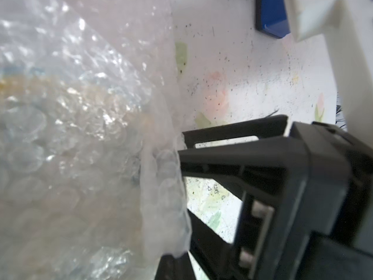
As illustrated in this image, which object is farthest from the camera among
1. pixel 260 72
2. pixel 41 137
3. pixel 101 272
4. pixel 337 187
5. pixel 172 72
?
pixel 260 72

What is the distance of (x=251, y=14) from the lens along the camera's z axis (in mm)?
225

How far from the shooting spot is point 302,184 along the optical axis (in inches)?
2.73

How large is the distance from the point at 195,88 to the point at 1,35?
129mm

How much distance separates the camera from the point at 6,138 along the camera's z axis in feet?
0.265

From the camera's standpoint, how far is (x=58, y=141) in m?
0.093

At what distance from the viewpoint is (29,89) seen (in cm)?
8.3

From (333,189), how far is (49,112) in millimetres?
116

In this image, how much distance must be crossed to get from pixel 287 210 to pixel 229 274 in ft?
0.154

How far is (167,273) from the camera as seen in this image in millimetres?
74

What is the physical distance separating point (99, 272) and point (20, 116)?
93 mm

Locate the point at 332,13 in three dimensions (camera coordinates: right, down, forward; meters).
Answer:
(0.061, -0.050, 0.087)

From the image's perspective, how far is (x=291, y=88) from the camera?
315mm

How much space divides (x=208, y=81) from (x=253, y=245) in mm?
136

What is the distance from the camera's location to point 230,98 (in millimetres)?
210

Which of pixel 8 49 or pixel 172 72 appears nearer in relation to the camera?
pixel 8 49

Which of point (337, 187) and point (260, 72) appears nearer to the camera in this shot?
point (337, 187)

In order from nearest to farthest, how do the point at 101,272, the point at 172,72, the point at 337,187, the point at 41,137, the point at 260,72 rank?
the point at 337,187 < the point at 41,137 < the point at 101,272 < the point at 172,72 < the point at 260,72

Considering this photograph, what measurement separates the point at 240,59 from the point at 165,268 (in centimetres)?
20.2

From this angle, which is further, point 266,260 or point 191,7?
point 191,7

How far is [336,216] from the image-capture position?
0.067m

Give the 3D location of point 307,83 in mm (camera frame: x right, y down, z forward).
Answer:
(212, -93, 361)

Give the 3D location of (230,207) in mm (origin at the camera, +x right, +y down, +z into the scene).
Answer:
(48, 70, 218)
